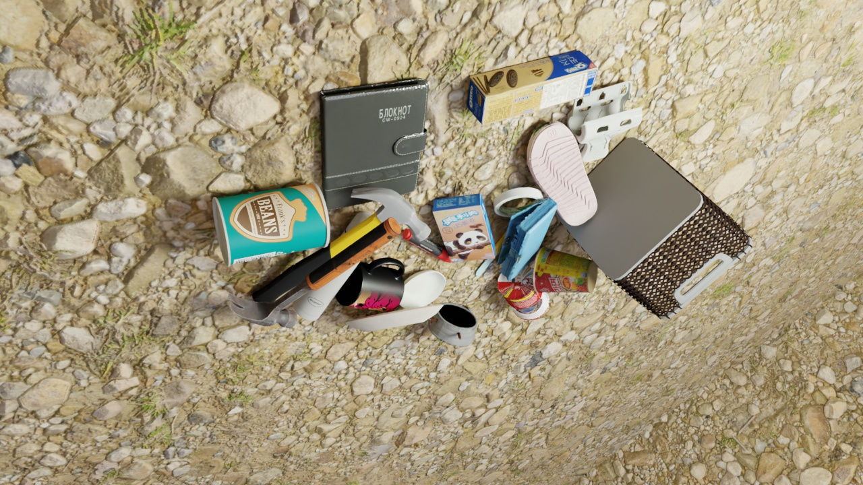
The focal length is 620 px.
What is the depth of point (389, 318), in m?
1.162
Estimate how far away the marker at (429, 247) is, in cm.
115.9
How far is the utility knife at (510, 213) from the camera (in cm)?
126.2
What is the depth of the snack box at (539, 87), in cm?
97.2
